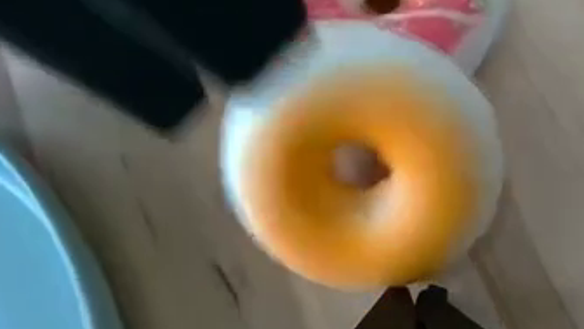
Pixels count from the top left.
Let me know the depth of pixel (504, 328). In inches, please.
4.1

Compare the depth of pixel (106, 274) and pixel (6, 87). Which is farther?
pixel (6, 87)

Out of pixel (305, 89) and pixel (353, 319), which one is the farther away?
pixel (353, 319)

